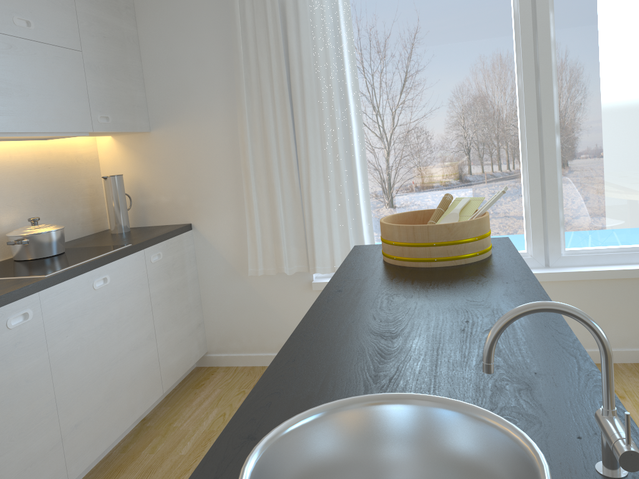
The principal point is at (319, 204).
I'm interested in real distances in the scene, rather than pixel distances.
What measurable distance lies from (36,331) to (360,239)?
1731mm

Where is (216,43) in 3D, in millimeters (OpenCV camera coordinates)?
(-622, -972, 3326)

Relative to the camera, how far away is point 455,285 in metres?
1.53

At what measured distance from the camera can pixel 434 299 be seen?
1.43 m

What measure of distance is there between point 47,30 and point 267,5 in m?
1.17

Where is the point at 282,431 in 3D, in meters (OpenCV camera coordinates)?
(-0.06, 0.35, 0.84)

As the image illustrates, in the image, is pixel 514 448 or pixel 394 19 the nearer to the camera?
pixel 514 448

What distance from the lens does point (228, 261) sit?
3.49 m

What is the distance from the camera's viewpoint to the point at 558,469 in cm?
69

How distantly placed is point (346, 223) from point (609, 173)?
58.6 inches

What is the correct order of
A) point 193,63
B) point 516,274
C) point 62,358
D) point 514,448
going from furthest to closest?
point 193,63
point 62,358
point 516,274
point 514,448

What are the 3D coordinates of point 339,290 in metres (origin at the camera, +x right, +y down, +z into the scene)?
(0.06, 0.25, 1.60)

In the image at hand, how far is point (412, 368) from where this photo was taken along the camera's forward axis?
3.35 ft

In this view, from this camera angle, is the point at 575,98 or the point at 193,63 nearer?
the point at 575,98

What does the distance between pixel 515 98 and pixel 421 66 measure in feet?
1.82

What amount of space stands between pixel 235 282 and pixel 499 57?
2.07 metres

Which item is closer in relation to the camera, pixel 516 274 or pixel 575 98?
pixel 516 274

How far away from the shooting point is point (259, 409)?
0.92 m

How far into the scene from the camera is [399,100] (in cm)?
324

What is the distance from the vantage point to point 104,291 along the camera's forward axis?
257cm

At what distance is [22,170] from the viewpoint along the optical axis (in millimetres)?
2926

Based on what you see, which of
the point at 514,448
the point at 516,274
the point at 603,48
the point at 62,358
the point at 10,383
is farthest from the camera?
the point at 603,48

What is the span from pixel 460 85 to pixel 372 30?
0.60m
